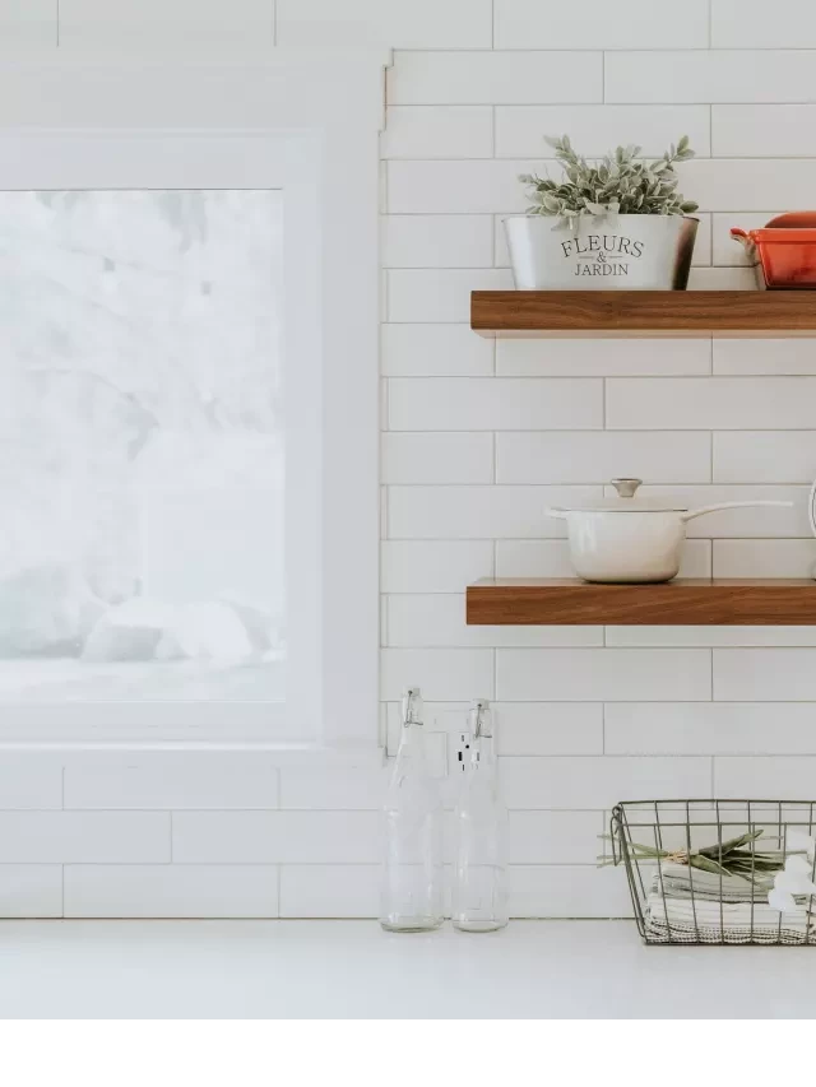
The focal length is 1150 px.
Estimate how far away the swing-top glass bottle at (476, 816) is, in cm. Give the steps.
Endpoints: (479, 700), (479, 932)
True span ~ 34.6 cm
Apparent span = 932 - 700 = 232 px
Distance = focal length * true span / apparent span = 1150 * 34.6 / 232 = 171.5 cm
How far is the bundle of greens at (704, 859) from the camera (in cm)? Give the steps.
Endpoints: (602, 861), (782, 856)
True span ~ 26.2 cm
Apparent span = sqrt((782 - 602)**2 + (861 - 856)**2) = 180 px
Distance = focal length * true span / apparent span = 1150 * 26.2 / 180 = 167.4 cm
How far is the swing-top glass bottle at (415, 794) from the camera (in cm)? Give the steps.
Endpoints: (412, 688), (411, 932)
True span ~ 36.4 cm
Apparent span = sqrt((412 - 411)**2 + (932 - 688)**2) = 244 px
Distance = focal length * true span / apparent span = 1150 * 36.4 / 244 = 171.6 cm
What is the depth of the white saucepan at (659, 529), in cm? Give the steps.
Endpoints: (554, 507), (791, 507)
True span ~ 32.9 cm
Apparent span = 791 - 554 = 237 px
Distance = focal length * true span / apparent span = 1150 * 32.9 / 237 = 159.6 cm
